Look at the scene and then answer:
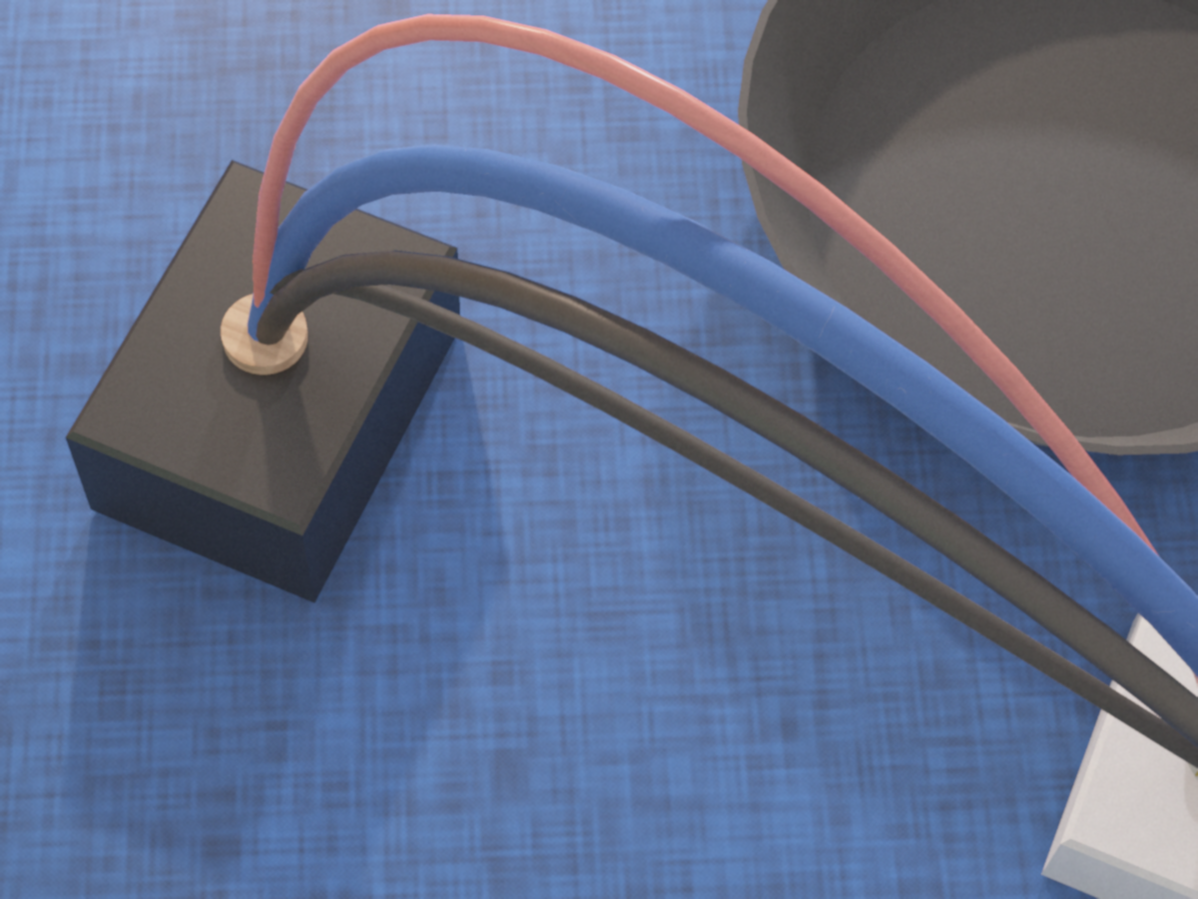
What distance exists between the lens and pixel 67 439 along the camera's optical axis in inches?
29.89

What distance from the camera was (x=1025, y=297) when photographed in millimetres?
847

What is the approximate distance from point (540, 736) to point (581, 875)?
0.05 m

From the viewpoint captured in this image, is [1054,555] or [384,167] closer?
[384,167]

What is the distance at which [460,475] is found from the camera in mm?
816

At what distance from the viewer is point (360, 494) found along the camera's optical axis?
2.609 feet

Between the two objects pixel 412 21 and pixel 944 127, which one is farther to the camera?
pixel 944 127

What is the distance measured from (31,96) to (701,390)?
0.38 m

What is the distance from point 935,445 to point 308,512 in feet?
0.70

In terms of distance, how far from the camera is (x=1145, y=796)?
0.74m

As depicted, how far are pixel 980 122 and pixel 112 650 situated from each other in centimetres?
34.9

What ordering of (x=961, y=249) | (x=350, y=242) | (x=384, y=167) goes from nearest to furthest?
(x=384, y=167) < (x=350, y=242) < (x=961, y=249)

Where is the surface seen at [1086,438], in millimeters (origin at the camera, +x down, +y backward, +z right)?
(-4, -817, 158)

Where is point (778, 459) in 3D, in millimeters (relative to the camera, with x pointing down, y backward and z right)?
(3, -822, 59)

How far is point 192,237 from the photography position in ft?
2.59

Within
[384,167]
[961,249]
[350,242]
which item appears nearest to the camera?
[384,167]

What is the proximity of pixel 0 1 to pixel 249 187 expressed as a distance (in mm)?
160

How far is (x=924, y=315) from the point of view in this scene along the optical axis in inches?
33.19

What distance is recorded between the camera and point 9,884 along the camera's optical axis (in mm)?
750

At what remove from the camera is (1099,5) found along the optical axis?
0.90 meters

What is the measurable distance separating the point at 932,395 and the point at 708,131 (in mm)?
86

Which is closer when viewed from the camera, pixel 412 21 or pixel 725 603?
pixel 412 21

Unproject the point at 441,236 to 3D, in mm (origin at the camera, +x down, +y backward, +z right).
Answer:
(-73, -856, -54)
